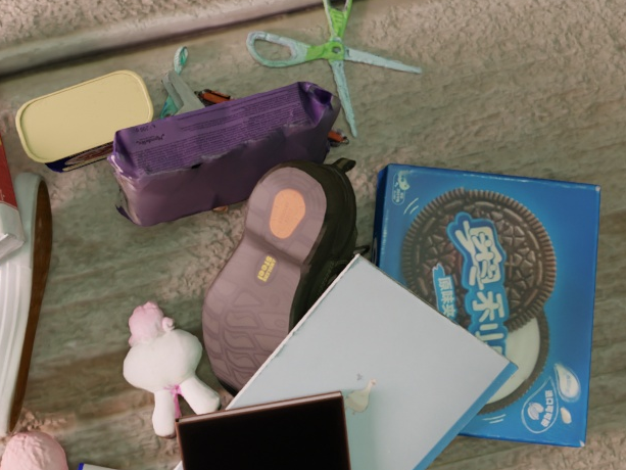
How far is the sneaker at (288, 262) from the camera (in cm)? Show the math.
Opposite edges: (355, 163), (204, 342)
Actual size across the line of sight ~ 21.1 cm
Size in pixels = sqrt((355 - 204)**2 + (342 - 163)**2) = 234 px
Focal length ~ 940 px
Distance = focal length * actual size / size in pixels = 940 * 21.1 / 234 = 84.8 cm
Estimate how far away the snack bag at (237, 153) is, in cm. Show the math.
Opposite edges: (114, 175), (337, 114)
Actual size across the line of sight ~ 20.3 cm
Size in pixels = sqrt((337 - 114)**2 + (175 - 114)**2) = 231 px
Distance = focal length * actual size / size in pixels = 940 * 20.3 / 231 = 82.6 cm
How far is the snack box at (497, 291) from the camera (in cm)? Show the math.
Opposite edges: (485, 172), (485, 438)
Actual size across the line of sight ~ 24.1 cm
Size in pixels = 438 - 172 = 266 px
Distance = focal length * actual size / size in pixels = 940 * 24.1 / 266 = 85.2 cm
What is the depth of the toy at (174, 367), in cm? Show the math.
Opposite edges: (138, 306), (198, 414)
Actual size across the line of sight ~ 11.3 cm
Size in pixels = sqrt((198 - 138)**2 + (414 - 306)**2) = 124 px
Distance = focal length * actual size / size in pixels = 940 * 11.3 / 124 = 85.7 cm
